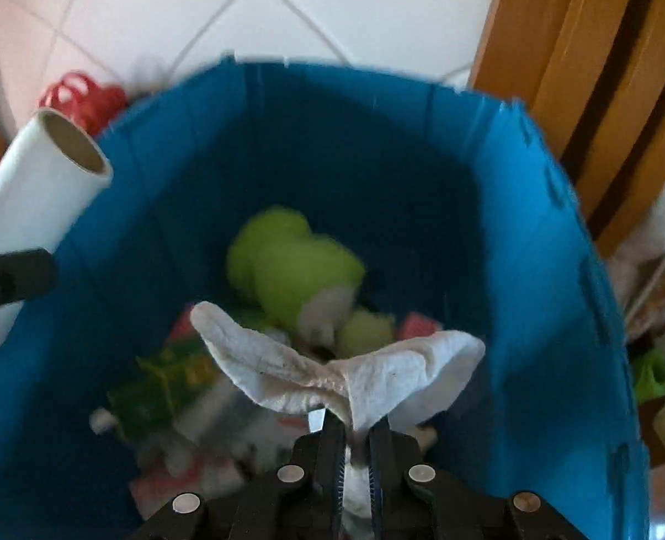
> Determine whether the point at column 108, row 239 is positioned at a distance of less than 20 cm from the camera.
No
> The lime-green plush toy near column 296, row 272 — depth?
36.5 cm
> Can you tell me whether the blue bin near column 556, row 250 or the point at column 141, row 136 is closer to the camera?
The blue bin near column 556, row 250
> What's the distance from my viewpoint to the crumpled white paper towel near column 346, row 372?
10.4 cm
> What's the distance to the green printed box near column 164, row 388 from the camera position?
24.9 cm
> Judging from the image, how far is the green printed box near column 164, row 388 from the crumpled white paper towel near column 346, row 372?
21.6 cm
